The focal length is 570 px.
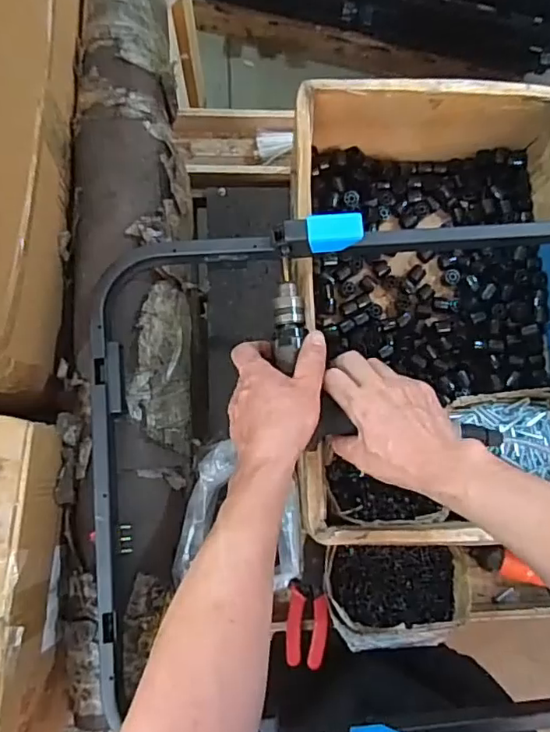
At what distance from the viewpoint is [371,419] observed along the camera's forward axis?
509mm

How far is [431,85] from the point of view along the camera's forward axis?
66.8 centimetres

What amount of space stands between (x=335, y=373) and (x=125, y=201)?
0.293 meters

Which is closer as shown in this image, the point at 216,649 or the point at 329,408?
the point at 216,649

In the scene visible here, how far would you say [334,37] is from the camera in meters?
1.569

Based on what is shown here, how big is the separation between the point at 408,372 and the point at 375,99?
0.338m

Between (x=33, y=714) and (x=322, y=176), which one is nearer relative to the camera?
(x=33, y=714)

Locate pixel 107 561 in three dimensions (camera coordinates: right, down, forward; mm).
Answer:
(-151, 180, 527)

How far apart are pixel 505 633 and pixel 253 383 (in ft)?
3.774

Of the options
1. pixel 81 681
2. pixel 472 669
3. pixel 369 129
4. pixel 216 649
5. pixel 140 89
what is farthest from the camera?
pixel 472 669

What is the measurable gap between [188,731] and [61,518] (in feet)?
0.909

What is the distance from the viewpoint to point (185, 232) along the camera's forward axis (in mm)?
649

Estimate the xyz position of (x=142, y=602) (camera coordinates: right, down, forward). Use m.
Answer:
(-0.128, 0.233, 0.560)

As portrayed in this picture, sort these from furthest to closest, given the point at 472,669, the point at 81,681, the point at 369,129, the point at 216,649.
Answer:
the point at 472,669, the point at 369,129, the point at 81,681, the point at 216,649

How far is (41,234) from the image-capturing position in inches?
22.42

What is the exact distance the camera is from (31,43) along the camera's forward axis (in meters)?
0.515

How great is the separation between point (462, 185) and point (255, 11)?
1.081 metres

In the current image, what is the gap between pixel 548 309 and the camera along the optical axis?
28.95 inches

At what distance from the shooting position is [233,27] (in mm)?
1593

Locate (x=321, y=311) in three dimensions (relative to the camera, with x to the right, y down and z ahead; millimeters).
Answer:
(66, -73, 783)

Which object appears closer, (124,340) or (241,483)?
(241,483)

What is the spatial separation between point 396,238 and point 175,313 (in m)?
0.352

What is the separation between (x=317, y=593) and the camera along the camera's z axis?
29.15 inches
